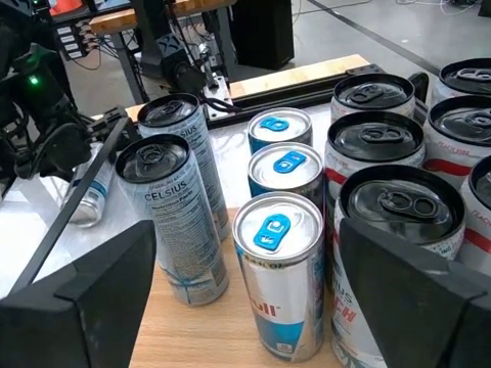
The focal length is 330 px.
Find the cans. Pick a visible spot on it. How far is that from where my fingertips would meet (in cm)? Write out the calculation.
Where the fingertips would meet: at (251, 240), depth ≈ 10.9 cm
Cans: at (276, 255), depth ≈ 18.1 cm
Forward = object depth - fingertip depth = 18.1 - 10.9 = 7.2 cm
Right of the fingertips ≈ 2.1 cm
Down from the fingertips ≈ 2.0 cm
Distance = √(forward² + right² + down²) = √(7.2² + 2.1² + 2.0²) = 7.8 cm
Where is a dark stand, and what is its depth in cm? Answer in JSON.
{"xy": [14, 102], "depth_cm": 41.5}
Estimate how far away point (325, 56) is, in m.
2.56
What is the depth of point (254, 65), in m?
2.73
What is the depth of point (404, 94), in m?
0.24
